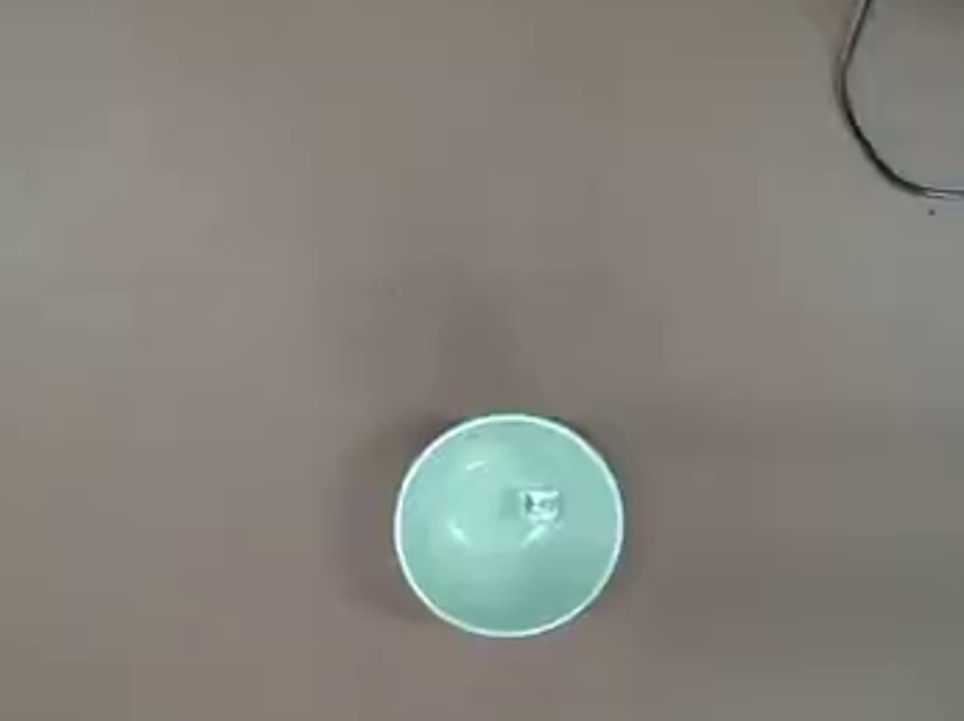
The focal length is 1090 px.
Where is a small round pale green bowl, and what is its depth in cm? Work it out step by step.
Pixel: (509, 510)
Endpoints: (395, 525), (624, 525)
Span in the image = 624 − 395 = 229 px
Real span ≈ 12.5 cm
Distance from the camera = focal length × real span / span in the image = 1090 × 12.5 / 229 = 59.5 cm
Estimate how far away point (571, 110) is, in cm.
58.9
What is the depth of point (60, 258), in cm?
60.7
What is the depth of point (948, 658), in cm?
63.5
